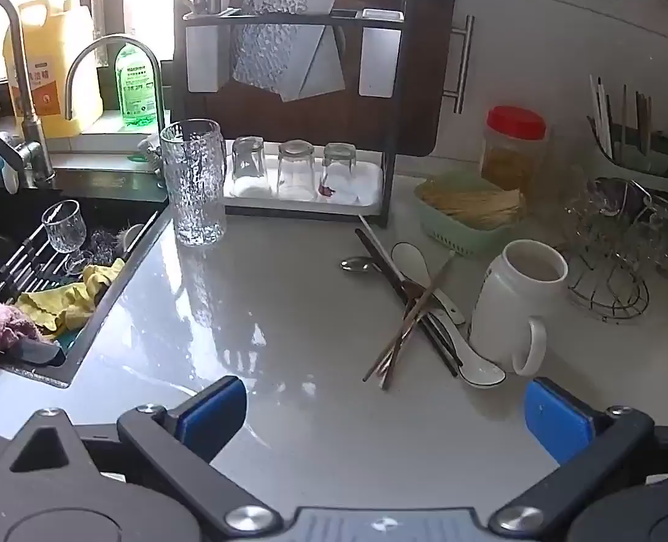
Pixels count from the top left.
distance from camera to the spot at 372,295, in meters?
Around 0.571m.
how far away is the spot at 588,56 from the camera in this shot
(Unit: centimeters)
Around 61.1cm.
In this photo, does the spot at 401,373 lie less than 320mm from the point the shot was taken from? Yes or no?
No.
